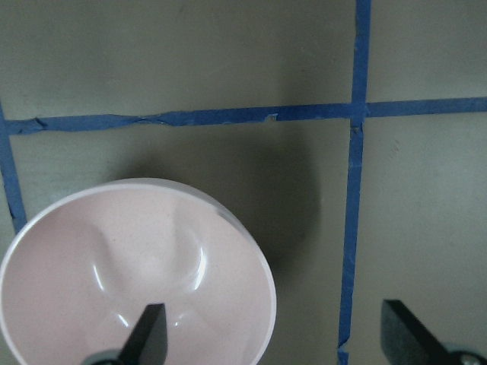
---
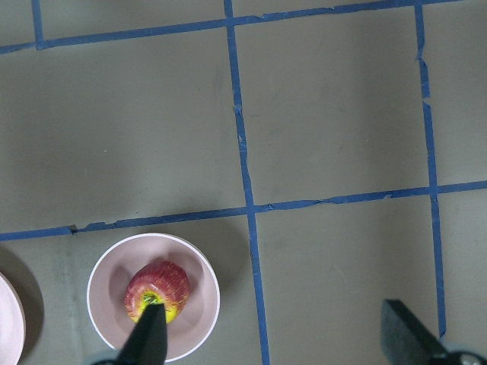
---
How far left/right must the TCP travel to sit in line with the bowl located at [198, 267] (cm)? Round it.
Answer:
7 centimeters left
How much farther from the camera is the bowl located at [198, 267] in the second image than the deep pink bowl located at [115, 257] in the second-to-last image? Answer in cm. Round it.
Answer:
20 centimeters
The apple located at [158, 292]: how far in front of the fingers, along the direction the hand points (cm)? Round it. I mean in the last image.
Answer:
24 centimeters
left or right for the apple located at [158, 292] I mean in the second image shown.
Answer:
Left
